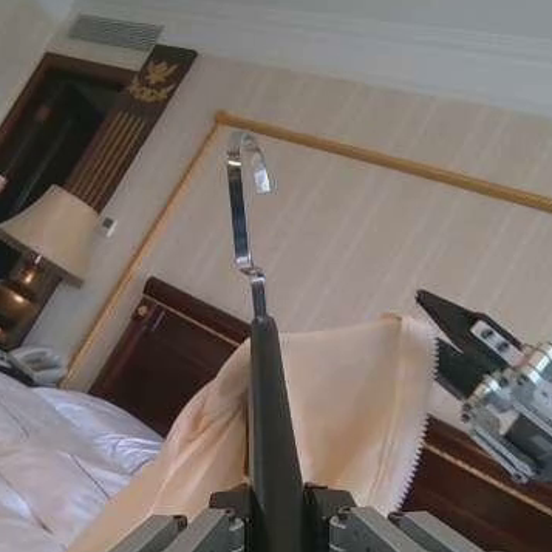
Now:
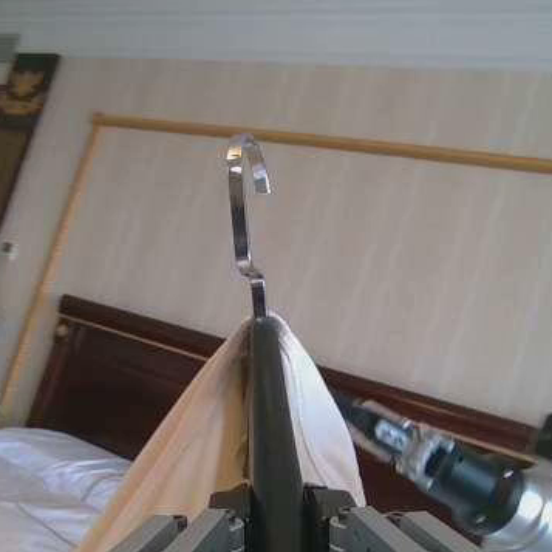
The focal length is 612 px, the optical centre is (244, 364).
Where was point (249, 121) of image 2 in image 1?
[370, 143]
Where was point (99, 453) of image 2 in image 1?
[152, 435]
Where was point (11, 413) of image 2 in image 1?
[77, 379]
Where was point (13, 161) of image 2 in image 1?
[131, 143]
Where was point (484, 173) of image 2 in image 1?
out of view
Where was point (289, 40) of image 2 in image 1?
[426, 72]
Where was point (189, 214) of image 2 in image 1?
[290, 222]
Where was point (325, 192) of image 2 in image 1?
[432, 225]
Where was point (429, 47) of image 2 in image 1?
out of view
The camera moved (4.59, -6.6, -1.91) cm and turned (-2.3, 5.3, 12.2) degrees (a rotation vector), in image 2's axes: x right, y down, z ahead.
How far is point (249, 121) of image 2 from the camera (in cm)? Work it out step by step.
Same point in image 1: (370, 143)
Lens distortion: small
With the camera's turn undone = (370, 143) rotated by (2.3, -5.3, -12.2) degrees = (262, 102)
Disparity in y = 102 − 121 = -19 px
Pixels from centre = 102 − 364 = -262 px
Depth = (focal length × move down − pixels from centre × move ahead) / disparity = (612 × (-6.6) − (-262) × (-1.91)) / (-19) = (-4039.2 − 500.42) / (-19) = -4539.62 / (-19) = 238.9 cm
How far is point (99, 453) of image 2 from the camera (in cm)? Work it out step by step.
Same point in image 1: (152, 435)
Lens distortion: small
With the camera's turn undone = (152, 435) rotated by (2.3, -5.3, -12.2) degrees = (109, 435)
Disparity in y = 435 − 453 = -18 px
Pixels from centre = 435 − 364 = 71 px
Depth = (focal length × move down − pixels from centre × move ahead) / disparity = (612 × (-6.6) − 71 × (-1.91)) / (-18) = (-4039.2 − (-135.61)) / (-18) = -3903.59 / (-18) = 216.9 cm
